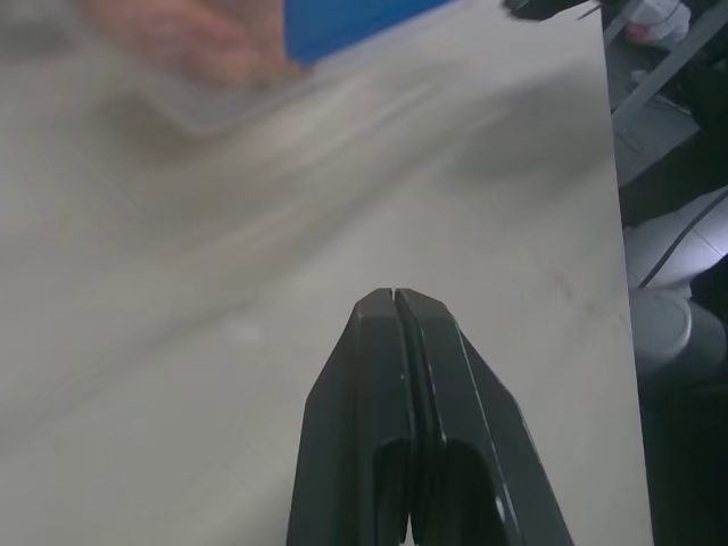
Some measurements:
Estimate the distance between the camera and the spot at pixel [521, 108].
24.3 centimeters.
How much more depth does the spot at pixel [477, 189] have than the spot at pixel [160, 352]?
7.1 centimeters.
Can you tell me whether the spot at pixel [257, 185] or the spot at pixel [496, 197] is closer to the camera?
The spot at pixel [257, 185].
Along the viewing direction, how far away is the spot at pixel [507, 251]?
18.3 centimeters.
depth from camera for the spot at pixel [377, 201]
18.0 centimeters.
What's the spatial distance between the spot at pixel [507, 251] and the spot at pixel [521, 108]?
10.4 centimeters.
